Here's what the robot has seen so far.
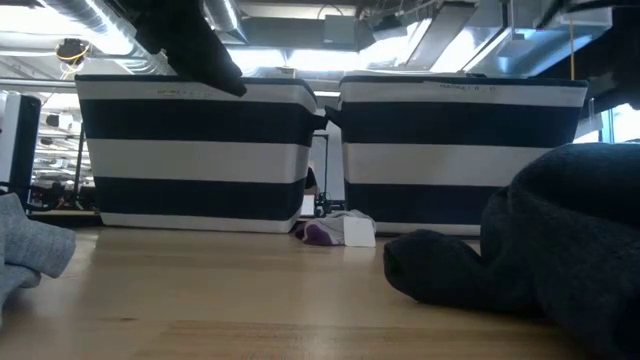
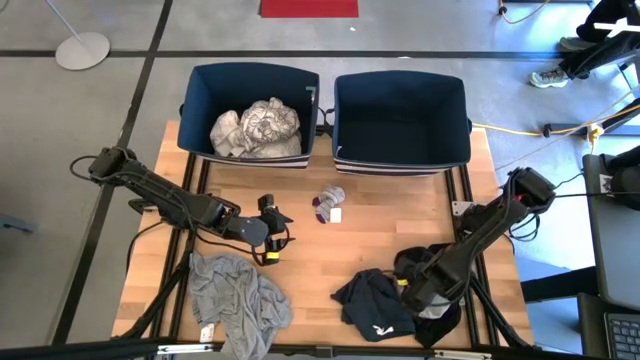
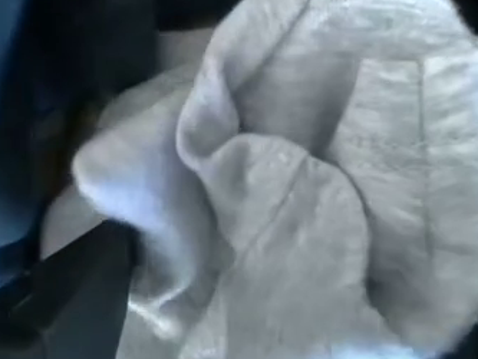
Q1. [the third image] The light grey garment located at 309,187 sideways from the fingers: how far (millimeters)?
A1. right 9 mm

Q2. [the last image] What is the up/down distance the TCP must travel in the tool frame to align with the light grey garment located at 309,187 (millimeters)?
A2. up 23 mm

